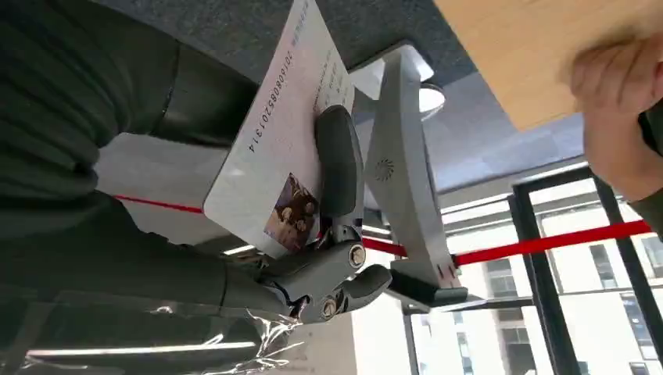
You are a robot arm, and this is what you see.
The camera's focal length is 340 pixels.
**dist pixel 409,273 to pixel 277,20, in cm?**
roughly 97.2 cm

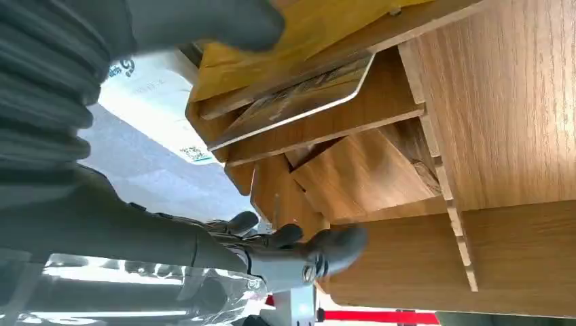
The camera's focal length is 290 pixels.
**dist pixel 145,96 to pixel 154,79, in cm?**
roughly 2.0 cm

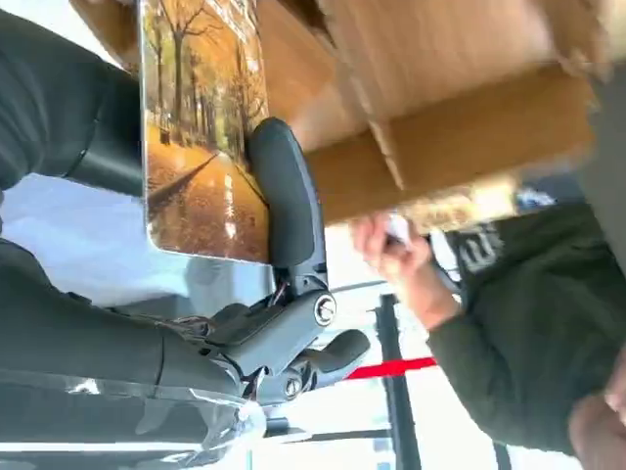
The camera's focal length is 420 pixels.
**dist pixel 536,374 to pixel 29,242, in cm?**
roughly 216.8 cm

